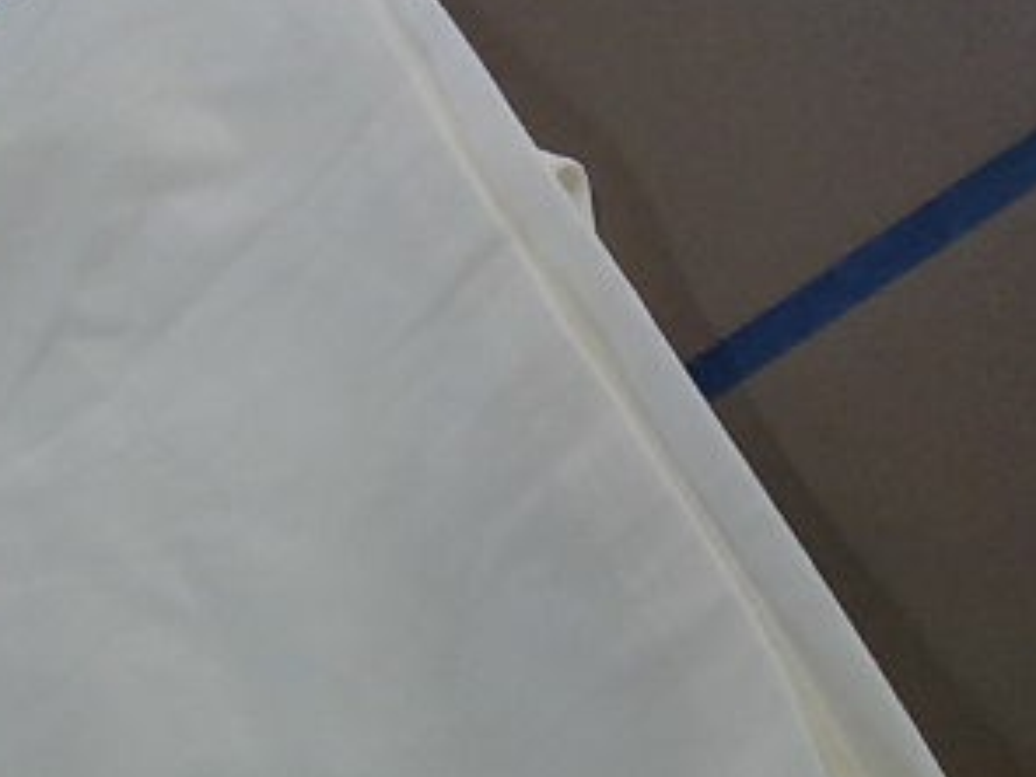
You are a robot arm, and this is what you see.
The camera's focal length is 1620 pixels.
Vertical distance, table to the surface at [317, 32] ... 0.0 cm.
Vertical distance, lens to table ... 28.4 cm.
